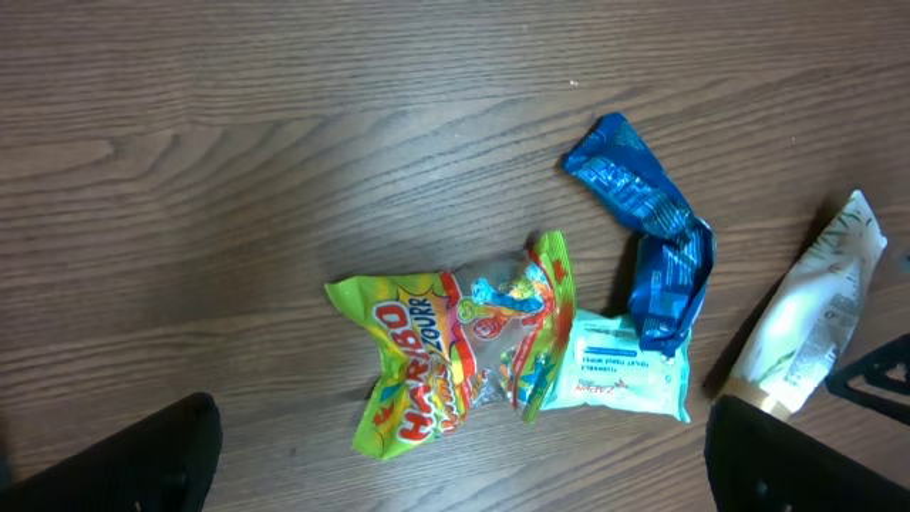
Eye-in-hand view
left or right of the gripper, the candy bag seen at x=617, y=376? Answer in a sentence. To bring the tool in line with the candy bag seen at x=617, y=376, nudge it right.
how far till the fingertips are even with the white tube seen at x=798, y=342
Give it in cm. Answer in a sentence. The remaining forward travel before the fingers are even with the white tube seen at x=798, y=342 is 22.1 centimeters.
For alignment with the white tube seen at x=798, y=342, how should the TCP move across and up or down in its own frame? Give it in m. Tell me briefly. Shift 0.267 meters to the right and 0.143 meters down.
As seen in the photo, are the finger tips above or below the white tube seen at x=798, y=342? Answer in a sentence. In the photo, the finger tips are below the white tube seen at x=798, y=342.
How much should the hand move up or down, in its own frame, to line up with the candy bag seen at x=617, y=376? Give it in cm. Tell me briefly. It's 15.5 centimeters down in the gripper's frame.
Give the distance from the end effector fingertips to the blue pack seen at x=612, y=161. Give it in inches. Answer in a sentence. The gap from the gripper tips to the blue pack seen at x=612, y=161 is around 10.7 inches.
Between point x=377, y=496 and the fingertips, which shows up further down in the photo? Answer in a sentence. Point x=377, y=496 is further down in the photo.
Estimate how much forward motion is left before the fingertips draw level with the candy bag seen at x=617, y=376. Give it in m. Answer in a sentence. The fingertips would draw level with the candy bag seen at x=617, y=376 after a forward move of 0.196 meters.
